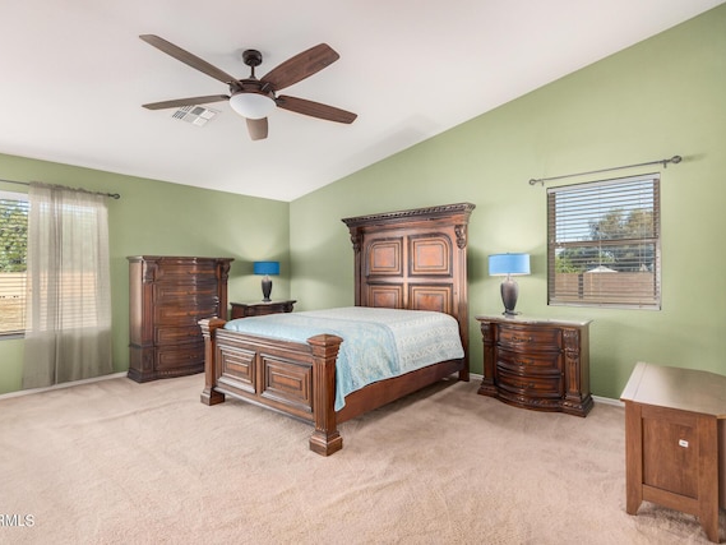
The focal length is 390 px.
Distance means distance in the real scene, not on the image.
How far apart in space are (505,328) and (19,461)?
13.2 feet

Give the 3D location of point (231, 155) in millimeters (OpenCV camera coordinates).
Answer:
(-1611, -1435, 4703)

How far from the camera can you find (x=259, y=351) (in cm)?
327

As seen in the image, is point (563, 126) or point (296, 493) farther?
point (563, 126)

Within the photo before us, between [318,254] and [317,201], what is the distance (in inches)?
34.7

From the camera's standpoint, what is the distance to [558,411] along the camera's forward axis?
3.54 metres

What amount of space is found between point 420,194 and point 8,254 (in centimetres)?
471

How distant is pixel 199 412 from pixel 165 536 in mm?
1739

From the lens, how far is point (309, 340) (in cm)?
278

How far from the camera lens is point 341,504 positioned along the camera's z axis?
7.02 feet

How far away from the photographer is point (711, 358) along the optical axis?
3.33 m

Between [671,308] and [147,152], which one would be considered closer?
[671,308]

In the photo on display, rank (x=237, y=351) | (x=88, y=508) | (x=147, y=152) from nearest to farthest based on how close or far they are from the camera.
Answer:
1. (x=88, y=508)
2. (x=237, y=351)
3. (x=147, y=152)

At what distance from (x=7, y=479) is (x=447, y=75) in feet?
14.9

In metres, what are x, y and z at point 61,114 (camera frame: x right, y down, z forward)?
(-2.70, -1.42, 3.41)

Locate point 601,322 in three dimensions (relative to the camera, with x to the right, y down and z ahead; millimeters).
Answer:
(2310, 483, 3820)

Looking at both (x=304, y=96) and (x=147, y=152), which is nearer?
(x=304, y=96)

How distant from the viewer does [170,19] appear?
8.27 feet

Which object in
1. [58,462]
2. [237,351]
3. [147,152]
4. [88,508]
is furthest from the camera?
[147,152]

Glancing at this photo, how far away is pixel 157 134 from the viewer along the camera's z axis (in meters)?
4.01

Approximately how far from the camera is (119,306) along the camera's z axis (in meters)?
4.81

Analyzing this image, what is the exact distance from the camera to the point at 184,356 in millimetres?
4842

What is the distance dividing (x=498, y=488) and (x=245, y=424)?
2.02 m
